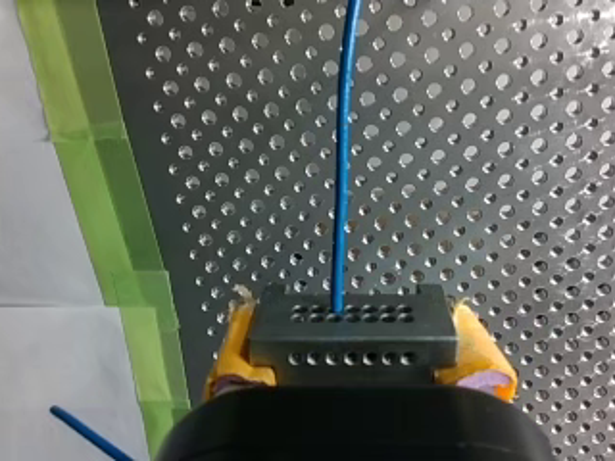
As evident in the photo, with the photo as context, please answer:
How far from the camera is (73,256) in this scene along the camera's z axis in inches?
16.40

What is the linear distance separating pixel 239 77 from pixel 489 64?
0.490 feet

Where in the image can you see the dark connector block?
(352,333)

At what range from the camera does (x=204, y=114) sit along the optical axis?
1.212ft

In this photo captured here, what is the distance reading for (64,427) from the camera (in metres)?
0.482

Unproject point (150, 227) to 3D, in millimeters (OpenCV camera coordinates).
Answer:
(-106, -2, 400)

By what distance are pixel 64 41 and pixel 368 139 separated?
194mm

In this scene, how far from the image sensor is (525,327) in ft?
1.273

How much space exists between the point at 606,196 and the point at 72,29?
344 millimetres

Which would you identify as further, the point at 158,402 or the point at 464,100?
the point at 158,402

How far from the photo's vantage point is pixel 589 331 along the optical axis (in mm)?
386

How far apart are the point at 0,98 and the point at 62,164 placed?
0.175ft

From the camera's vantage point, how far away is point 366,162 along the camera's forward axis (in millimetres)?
364

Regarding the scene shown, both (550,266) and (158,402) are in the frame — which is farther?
(158,402)

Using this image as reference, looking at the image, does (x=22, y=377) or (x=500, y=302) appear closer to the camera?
(x=500, y=302)

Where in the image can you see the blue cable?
[343, 145]

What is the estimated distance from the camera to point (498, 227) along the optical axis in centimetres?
36.7

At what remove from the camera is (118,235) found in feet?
1.332

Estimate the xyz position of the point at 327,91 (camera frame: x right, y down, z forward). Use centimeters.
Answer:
(1.2, -8.5, 35.4)
